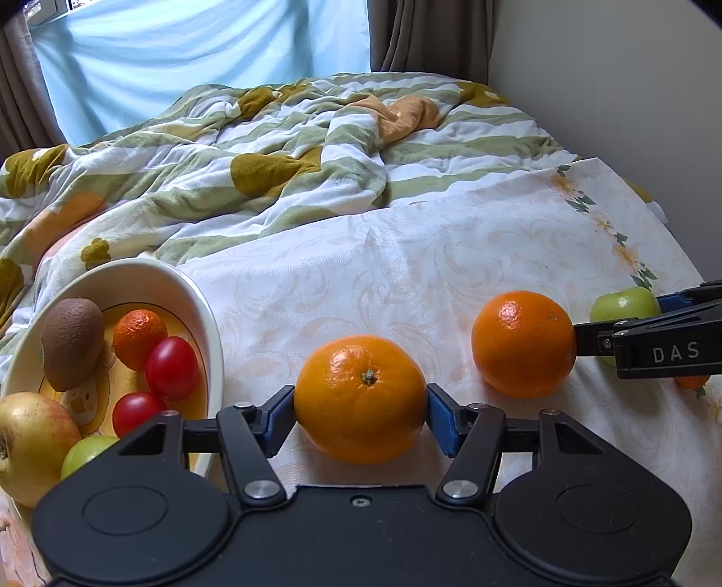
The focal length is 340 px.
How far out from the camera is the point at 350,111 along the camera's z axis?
629mm

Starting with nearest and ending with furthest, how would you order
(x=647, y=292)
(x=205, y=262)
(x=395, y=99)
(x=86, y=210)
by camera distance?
(x=647, y=292) → (x=205, y=262) → (x=86, y=210) → (x=395, y=99)

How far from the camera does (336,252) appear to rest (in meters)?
0.222

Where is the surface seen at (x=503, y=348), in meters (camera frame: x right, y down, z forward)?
(0.065, 0.015, 0.145)

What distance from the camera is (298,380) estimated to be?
0.430 ft

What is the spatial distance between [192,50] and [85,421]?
4.361ft

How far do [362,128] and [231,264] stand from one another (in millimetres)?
493

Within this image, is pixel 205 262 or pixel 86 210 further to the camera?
pixel 86 210

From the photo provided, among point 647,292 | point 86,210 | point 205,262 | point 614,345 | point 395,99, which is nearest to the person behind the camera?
point 614,345

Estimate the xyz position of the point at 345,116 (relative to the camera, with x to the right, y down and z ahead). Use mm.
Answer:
(-33, -412, 611)

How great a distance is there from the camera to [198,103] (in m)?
0.778

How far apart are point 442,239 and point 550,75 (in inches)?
38.24

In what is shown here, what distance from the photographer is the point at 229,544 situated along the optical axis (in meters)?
0.045

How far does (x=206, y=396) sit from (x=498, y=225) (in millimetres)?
231

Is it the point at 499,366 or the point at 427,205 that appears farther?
the point at 427,205

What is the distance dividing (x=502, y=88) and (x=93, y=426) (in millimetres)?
1376

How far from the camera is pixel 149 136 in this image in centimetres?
59.5

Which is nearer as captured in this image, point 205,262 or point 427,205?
point 205,262

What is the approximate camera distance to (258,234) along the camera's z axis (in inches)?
19.38

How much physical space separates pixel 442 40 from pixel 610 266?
4.029 ft

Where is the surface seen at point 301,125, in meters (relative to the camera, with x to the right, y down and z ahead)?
(-0.140, -0.444, 0.688)

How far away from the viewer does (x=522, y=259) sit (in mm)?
219

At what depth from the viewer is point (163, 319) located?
188 millimetres
